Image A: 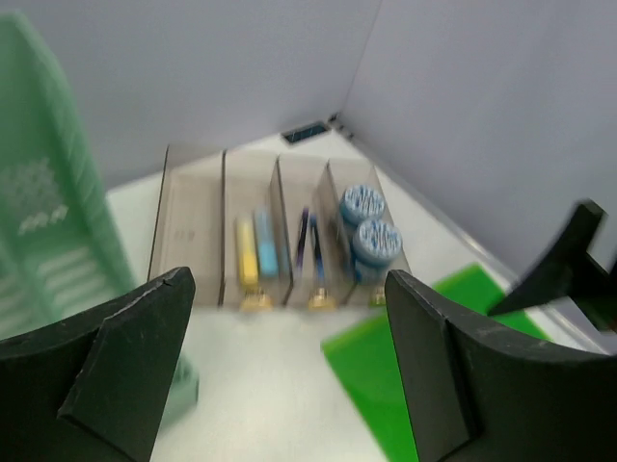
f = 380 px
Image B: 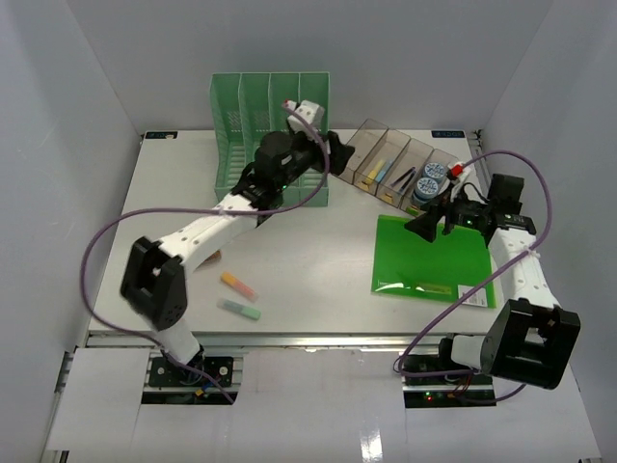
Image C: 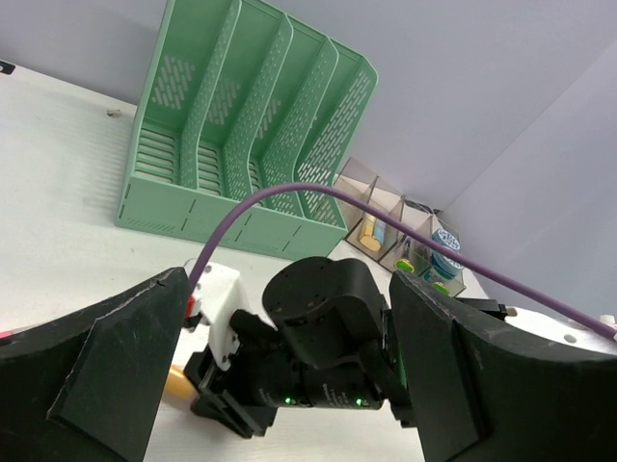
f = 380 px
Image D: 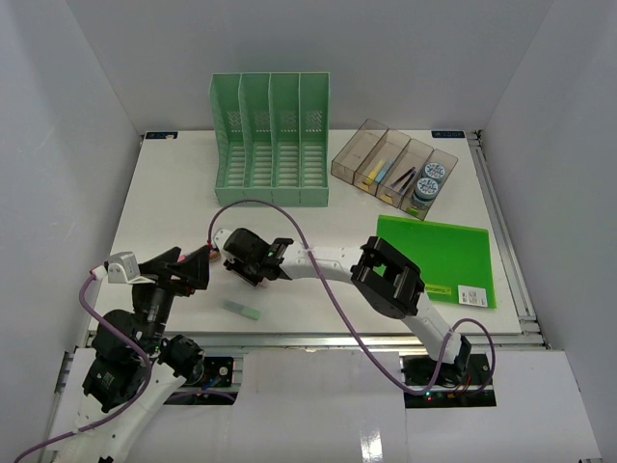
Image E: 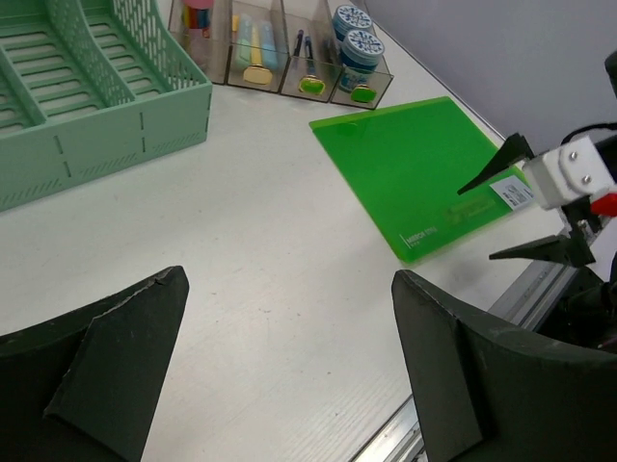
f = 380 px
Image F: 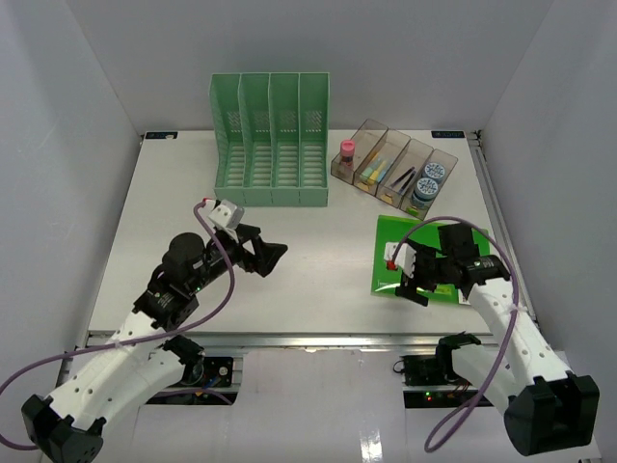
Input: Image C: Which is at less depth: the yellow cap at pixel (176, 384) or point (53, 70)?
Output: The yellow cap at pixel (176, 384)
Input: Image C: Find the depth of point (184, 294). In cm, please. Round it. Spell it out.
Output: Fifteen centimetres
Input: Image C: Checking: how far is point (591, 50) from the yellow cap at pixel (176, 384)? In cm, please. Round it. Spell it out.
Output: One hundred five centimetres
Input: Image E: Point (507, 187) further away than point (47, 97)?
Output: Yes
